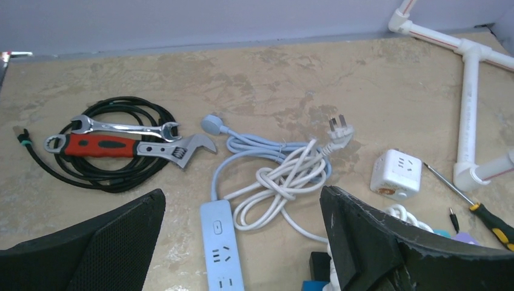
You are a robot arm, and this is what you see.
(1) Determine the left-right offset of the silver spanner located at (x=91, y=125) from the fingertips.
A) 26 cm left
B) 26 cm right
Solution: A) 26 cm left
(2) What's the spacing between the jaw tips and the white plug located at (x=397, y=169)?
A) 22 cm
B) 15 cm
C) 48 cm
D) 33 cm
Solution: D) 33 cm
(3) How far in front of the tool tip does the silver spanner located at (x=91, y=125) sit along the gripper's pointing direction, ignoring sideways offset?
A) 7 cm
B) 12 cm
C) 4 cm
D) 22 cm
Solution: D) 22 cm
